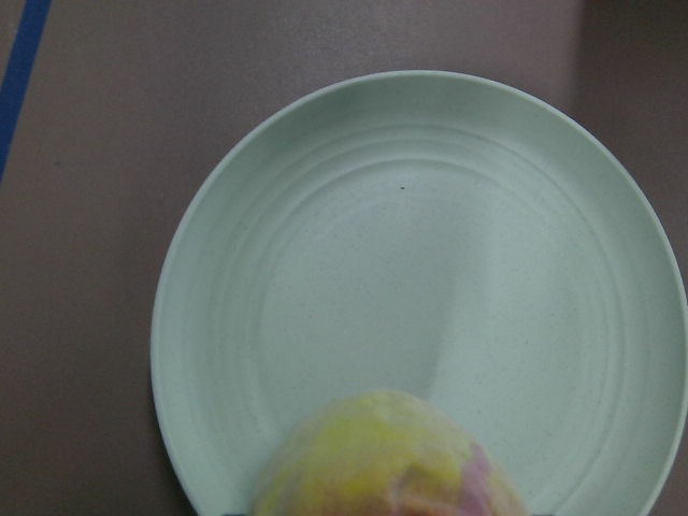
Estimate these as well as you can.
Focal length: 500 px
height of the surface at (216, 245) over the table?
about 1.8 centimeters
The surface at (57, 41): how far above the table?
about 0.0 centimeters
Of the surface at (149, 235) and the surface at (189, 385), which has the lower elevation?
the surface at (149, 235)
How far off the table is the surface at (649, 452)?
about 2.5 centimeters
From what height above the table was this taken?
about 22.3 centimeters
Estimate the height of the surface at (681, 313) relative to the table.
about 2.8 centimeters
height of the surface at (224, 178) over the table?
about 2.6 centimeters
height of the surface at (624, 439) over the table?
about 1.9 centimeters
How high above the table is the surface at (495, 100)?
about 2.2 centimeters
